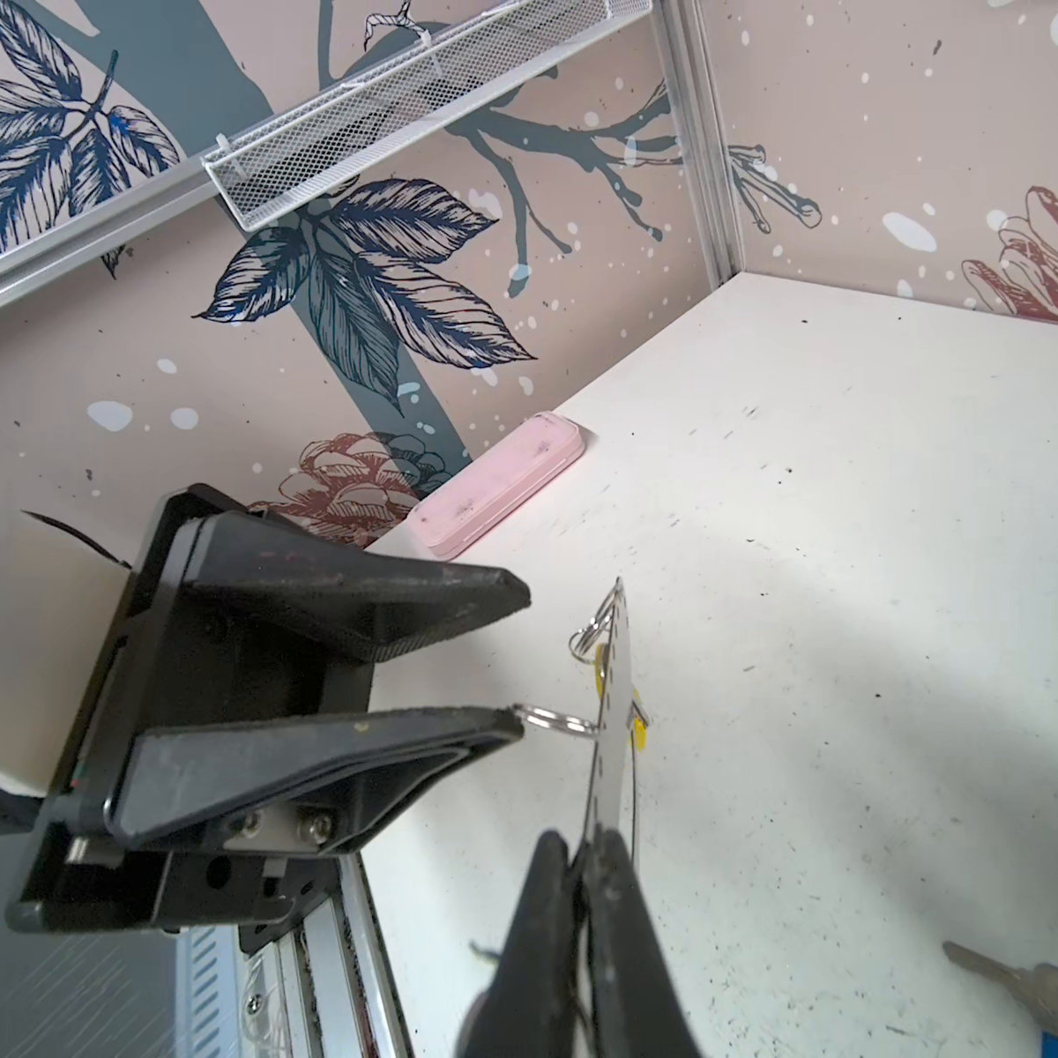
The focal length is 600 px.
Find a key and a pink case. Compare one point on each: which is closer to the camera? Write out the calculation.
Key: pixel (1045, 986), depth ≈ 25.6 cm
Pink case: pixel (540, 450), depth ≈ 65.6 cm
Depths: 25.6 < 65.6
Answer: key
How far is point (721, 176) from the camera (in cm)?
80.0
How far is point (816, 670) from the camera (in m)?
0.39
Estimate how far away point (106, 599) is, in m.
0.15
